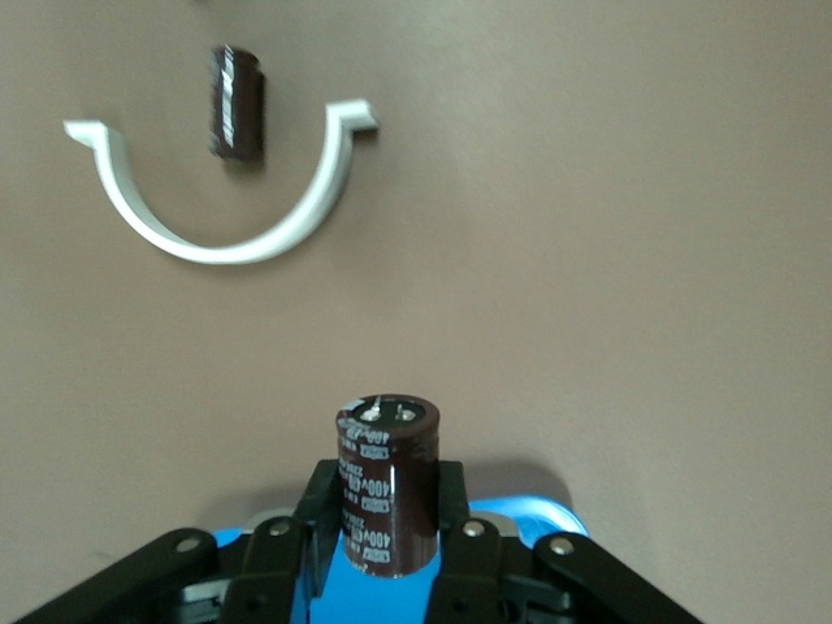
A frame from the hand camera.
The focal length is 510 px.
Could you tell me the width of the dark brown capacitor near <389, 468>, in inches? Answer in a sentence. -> Width-wise, the dark brown capacitor near <389, 468> comes in at 1 in.
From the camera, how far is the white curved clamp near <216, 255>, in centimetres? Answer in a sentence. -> In this image, the depth of the white curved clamp near <216, 255> is roughly 32 cm.
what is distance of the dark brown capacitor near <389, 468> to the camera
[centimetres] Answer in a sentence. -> The estimated depth of the dark brown capacitor near <389, 468> from the camera is 14 cm.
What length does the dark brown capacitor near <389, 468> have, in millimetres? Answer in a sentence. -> Measured end to end, the dark brown capacitor near <389, 468> is approximately 51 mm.
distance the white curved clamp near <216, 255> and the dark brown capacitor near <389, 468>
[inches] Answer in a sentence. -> A straight line from the white curved clamp near <216, 255> to the dark brown capacitor near <389, 468> would be 9 in long.
